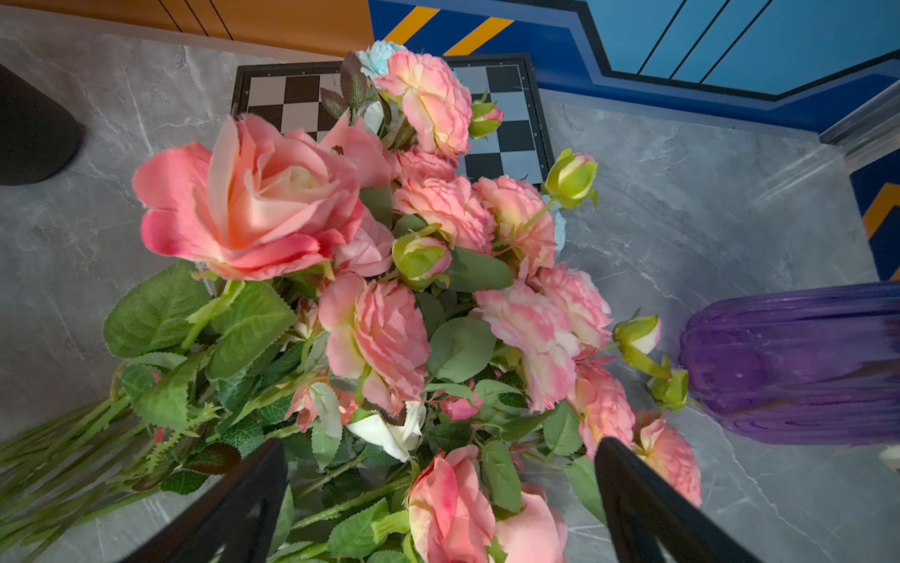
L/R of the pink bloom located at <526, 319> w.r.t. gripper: Right.
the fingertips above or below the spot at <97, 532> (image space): Above.
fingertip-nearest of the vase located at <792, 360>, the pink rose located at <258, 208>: The pink rose.
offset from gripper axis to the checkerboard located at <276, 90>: 7 in left, then 4 in up.
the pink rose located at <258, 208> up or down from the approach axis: Up.
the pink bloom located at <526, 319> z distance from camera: 7 in.
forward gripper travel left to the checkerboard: 12 in.
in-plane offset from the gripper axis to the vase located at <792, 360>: 9 in right, then 2 in down.
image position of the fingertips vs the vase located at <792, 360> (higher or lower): Lower.
